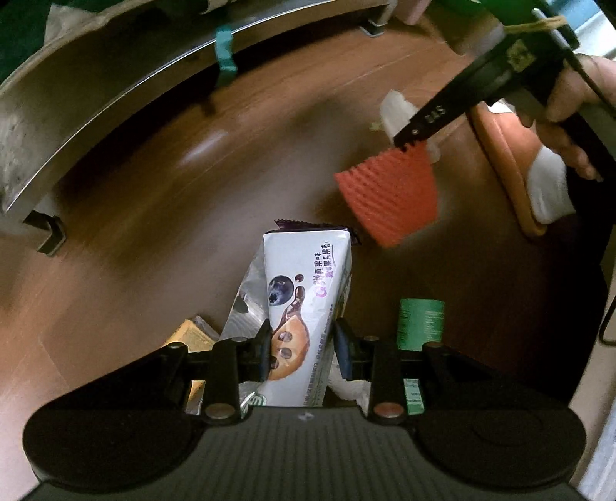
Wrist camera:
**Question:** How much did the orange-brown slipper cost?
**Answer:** The photo can't tell me its price.

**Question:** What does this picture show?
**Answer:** A black gripper grasps a white snack package with a cookie picture over a brown floor scattered with colourful items, while a person's hand holds another device nearby.

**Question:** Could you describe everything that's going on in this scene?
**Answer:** A black gripper is holding a white package printed with a cookie and blueberries above a brown wood-look floor, with red, green and yellow items nearby. At the upper right, a person's hand holds another black device near a red item, and a foot in a white sock and an orange-brown slipper is visible. The edge of a piece of furniture with short dark feet runs across the upper left.

**Question:** Need depth of the yellow packet located at (188, 335) from the camera.
**Answer:** 0.216 m

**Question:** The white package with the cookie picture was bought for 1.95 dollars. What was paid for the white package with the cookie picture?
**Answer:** 1.95 dollars

